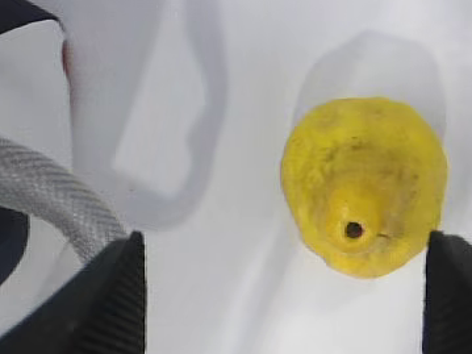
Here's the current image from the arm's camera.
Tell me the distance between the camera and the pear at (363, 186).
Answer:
The distance from the camera to the pear at (363, 186) is 21.9 cm.
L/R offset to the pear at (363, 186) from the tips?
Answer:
The lateral shift required before the jaws line up with the pear at (363, 186) is 3.0 cm to the right.
